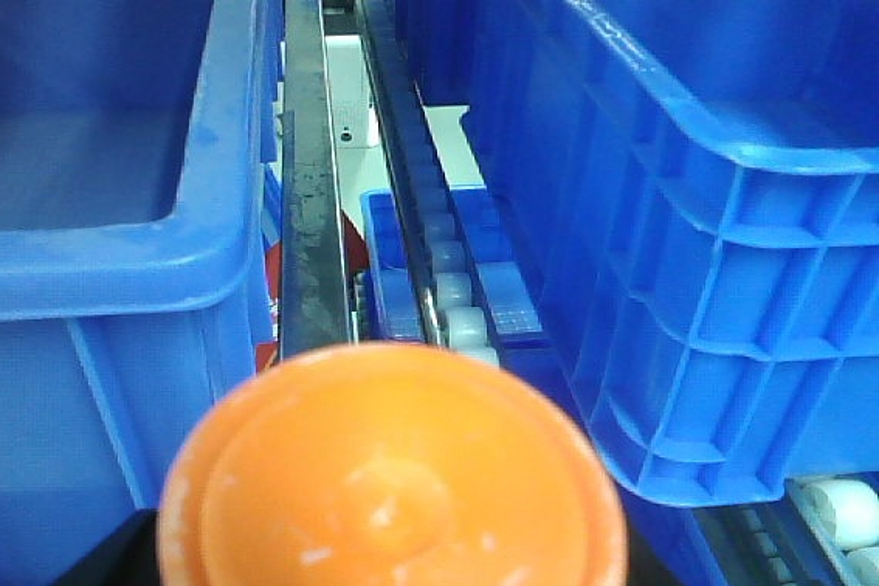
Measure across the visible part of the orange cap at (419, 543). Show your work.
Real size ≈ 4.8 cm
Edge pixels: (158, 543), (625, 543)
Apparent size = 625 - 158 = 467 px
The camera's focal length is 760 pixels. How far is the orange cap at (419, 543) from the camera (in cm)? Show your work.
Distance from the camera = focal length * real size / apparent size = 760 * 4.8 / 467 = 7.8 cm
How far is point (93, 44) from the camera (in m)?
0.576
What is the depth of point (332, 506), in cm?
7.8
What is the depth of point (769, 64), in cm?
61.0
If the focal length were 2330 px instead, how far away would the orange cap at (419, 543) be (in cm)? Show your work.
Distance from the camera = focal length * real size / apparent size = 2330 * 4.8 / 467 = 23.9 cm
